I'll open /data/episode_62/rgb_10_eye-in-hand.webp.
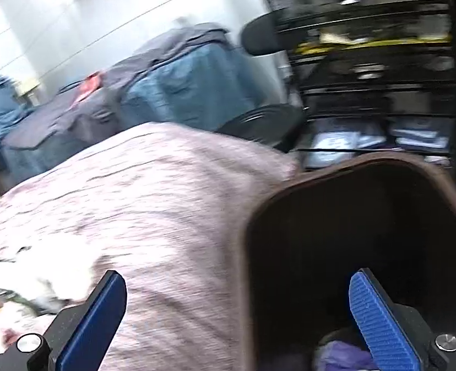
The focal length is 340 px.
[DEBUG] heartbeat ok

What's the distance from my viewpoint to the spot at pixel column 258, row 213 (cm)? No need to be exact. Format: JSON {"value_cm": 34}
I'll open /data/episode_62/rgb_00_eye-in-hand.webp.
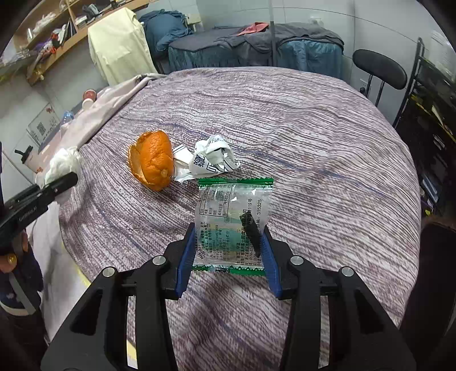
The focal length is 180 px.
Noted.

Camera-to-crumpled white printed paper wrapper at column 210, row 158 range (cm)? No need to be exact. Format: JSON {"value_cm": 17}
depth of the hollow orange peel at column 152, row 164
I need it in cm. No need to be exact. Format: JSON {"value_cm": 17}
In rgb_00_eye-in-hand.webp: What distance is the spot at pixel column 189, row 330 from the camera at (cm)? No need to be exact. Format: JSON {"value_cm": 11}
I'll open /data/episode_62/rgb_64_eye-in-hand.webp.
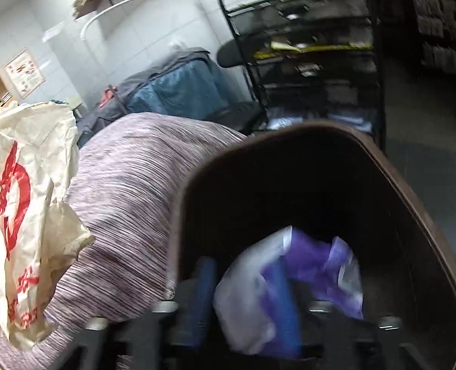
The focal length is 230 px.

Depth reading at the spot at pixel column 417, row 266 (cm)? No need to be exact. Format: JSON {"value_cm": 13}
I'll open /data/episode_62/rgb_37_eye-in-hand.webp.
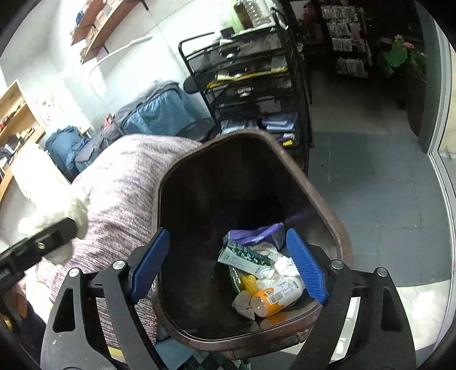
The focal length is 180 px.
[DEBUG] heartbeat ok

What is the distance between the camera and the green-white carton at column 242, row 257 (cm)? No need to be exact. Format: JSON {"value_cm": 36}
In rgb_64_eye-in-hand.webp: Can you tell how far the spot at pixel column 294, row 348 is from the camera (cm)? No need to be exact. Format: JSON {"value_cm": 6}
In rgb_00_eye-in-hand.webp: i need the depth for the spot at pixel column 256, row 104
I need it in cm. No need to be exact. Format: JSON {"value_cm": 21}
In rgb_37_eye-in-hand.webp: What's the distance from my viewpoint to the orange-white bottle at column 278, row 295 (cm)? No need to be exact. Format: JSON {"value_cm": 28}
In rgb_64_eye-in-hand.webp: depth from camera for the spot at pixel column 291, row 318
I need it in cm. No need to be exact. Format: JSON {"value_cm": 7}
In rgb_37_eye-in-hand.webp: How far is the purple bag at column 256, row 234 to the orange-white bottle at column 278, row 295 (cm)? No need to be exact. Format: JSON {"value_cm": 17}
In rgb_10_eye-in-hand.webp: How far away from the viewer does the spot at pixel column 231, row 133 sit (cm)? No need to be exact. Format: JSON {"value_cm": 101}
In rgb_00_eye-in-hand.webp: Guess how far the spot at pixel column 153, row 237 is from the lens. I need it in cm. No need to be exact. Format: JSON {"value_cm": 18}
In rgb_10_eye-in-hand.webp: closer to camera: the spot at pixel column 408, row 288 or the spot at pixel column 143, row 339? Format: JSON {"value": "spot at pixel column 143, row 339"}
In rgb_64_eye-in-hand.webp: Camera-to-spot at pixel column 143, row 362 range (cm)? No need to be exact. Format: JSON {"value_cm": 5}
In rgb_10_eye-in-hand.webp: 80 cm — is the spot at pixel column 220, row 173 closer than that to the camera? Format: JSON {"value": true}
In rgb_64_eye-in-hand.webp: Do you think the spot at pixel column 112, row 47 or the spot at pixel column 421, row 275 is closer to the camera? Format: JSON {"value": "spot at pixel column 421, row 275"}
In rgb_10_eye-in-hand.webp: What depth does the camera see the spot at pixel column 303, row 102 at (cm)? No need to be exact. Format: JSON {"value_cm": 72}
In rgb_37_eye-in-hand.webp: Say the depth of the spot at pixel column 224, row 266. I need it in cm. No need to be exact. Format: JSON {"value_cm": 38}
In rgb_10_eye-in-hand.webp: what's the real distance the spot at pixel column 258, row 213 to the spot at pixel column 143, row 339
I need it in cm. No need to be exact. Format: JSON {"value_cm": 17}
